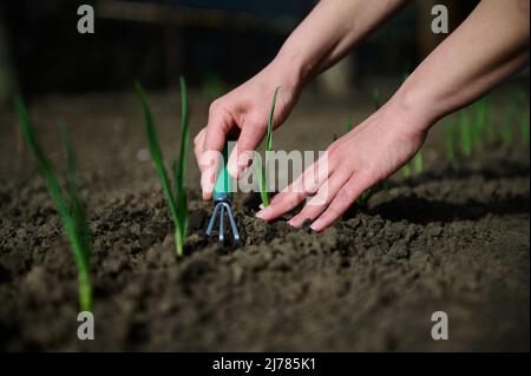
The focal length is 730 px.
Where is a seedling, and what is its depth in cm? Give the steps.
Position in the image: (64, 203)
Endpoints: (19, 97), (90, 309)
Apparent span = √((90 − 19)² + (309 − 97)²) = 224 px
True span ≈ 18.5 cm
Depth = focal length × true span ÷ apparent span = 730 × 18.5 ÷ 224 = 60.3 cm
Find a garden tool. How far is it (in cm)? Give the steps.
Position in the image: (223, 203)
Endpoints: (223, 245), (225, 145)
Apparent span = √((225 − 223)² + (245 − 145)²) = 100 px
True span ≈ 9.7 cm
Depth = focal length × true span ÷ apparent span = 730 × 9.7 ÷ 100 = 70.8 cm
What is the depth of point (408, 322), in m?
0.570
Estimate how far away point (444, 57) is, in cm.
67.6
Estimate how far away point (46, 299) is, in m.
0.596
